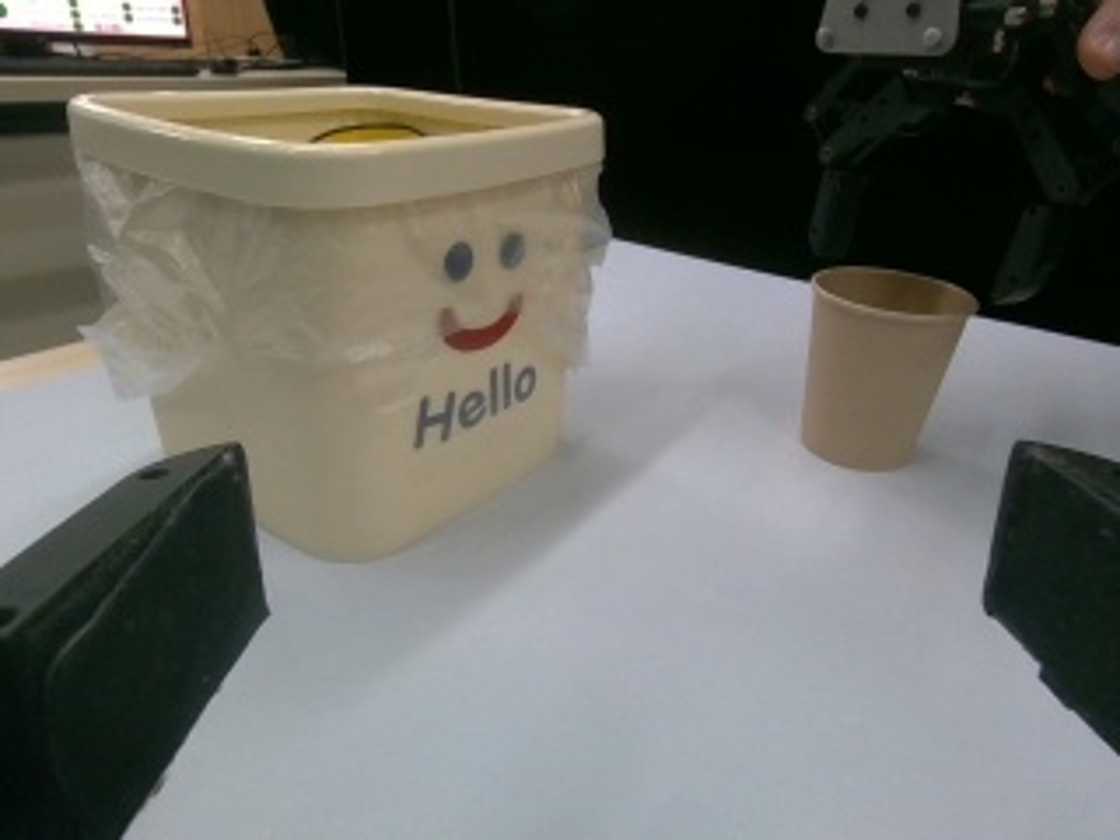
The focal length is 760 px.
Input: Which of these is closer to the viewer: the bin seen at (348, 236) or the cup seen at (852, 390)?
Output: the bin
Input: Any idea how wide the bin seen at (348, 236) is?
Output: 20.7 centimeters
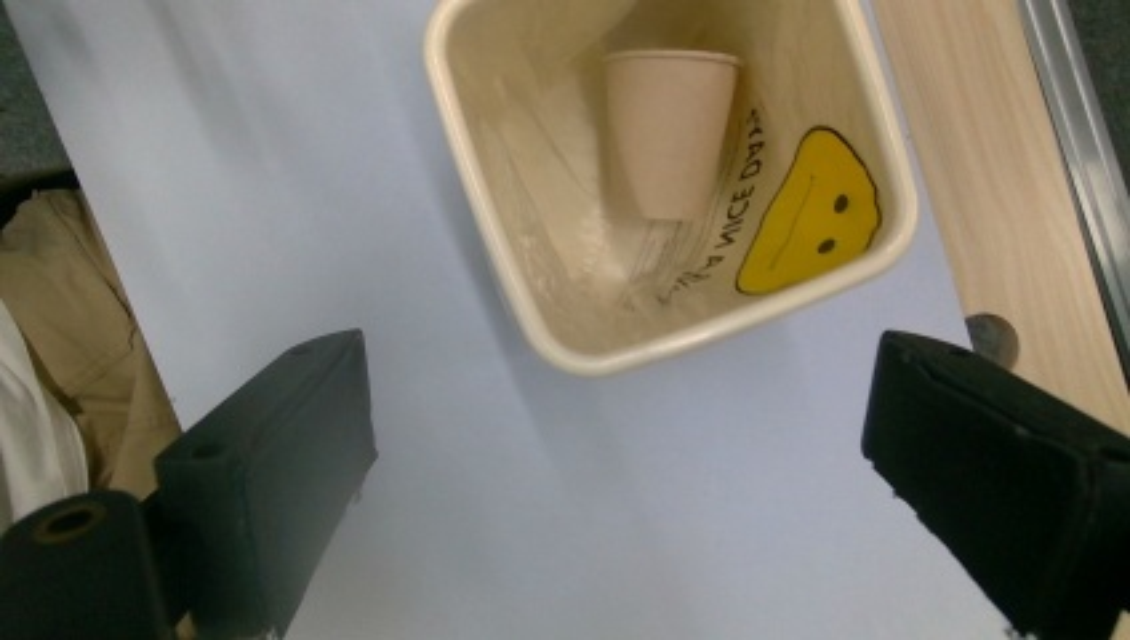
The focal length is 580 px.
Input: Any idea how wide the paper cup seen at (672, 86) is?
Output: 6.2 centimeters
